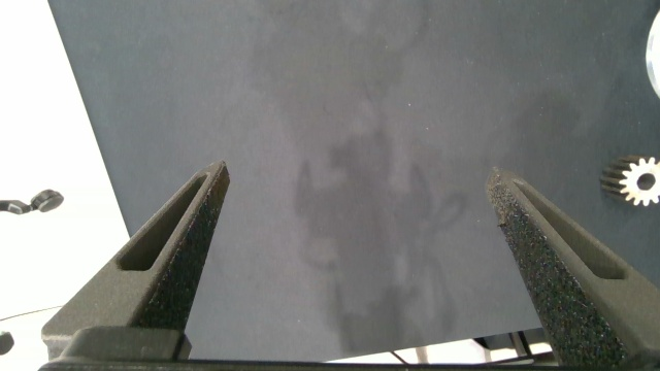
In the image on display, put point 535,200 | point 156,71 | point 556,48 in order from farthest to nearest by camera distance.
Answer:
point 156,71 → point 556,48 → point 535,200

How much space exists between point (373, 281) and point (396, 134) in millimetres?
154

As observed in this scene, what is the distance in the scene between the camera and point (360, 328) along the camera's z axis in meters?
0.359

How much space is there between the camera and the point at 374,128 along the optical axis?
12.84 inches

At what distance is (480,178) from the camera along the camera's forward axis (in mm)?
325

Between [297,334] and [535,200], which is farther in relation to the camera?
[297,334]

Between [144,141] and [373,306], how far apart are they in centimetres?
29.6

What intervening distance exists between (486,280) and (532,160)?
128mm

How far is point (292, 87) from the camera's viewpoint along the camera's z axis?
0.327m

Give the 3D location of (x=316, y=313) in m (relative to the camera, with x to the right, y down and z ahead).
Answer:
(-0.015, 0.139, 0.361)

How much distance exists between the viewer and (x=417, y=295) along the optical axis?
34.8cm

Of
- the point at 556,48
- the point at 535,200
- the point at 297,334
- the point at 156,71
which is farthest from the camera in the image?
the point at 297,334

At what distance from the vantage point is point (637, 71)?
29.8cm

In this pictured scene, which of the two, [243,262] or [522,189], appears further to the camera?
[243,262]

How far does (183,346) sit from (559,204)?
1.185ft

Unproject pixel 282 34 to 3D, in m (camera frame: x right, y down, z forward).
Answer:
(-0.046, -0.144, 0.320)

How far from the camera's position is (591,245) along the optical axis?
3.43 inches

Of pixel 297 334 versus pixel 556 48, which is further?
pixel 297 334

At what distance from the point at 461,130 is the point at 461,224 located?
9.3cm

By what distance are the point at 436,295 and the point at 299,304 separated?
0.145 meters

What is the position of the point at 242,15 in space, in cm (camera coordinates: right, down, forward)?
(-8.4, -16.3, 32.0)

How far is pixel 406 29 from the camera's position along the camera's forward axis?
1.015 ft

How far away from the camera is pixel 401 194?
13.14 inches
